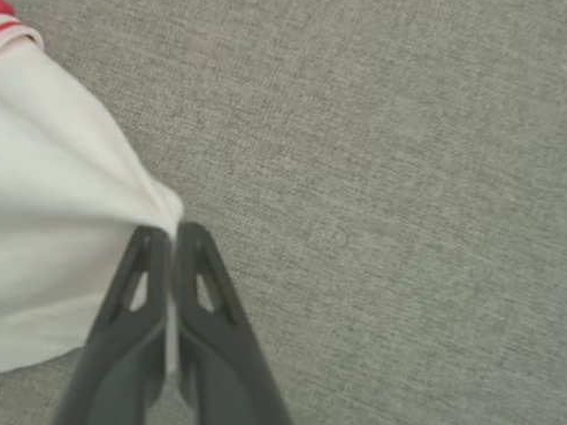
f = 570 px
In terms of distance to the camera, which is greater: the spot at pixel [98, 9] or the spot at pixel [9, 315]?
The spot at pixel [98, 9].
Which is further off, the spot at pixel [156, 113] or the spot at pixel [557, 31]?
The spot at pixel [557, 31].
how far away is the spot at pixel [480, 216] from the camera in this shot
17.5 cm.
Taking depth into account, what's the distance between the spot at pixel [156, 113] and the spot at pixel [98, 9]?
3.8 cm.
